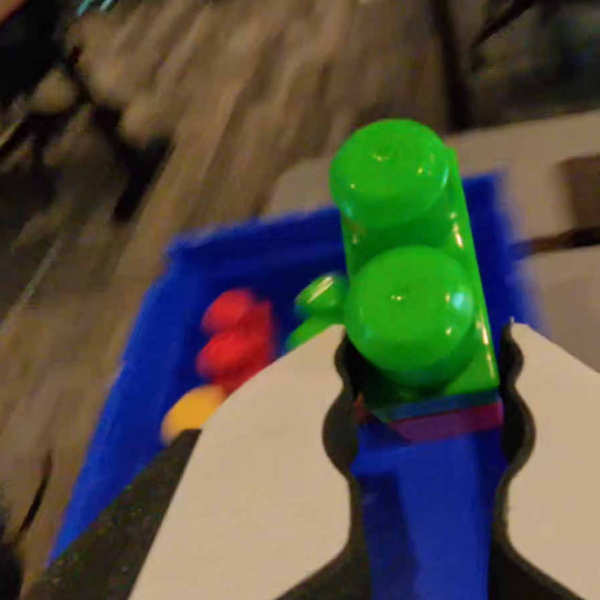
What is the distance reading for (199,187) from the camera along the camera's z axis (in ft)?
7.70

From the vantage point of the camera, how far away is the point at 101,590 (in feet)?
0.23

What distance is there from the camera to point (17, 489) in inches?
61.91

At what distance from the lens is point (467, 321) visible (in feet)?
0.33

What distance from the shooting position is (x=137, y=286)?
6.633 feet

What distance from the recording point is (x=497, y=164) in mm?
479
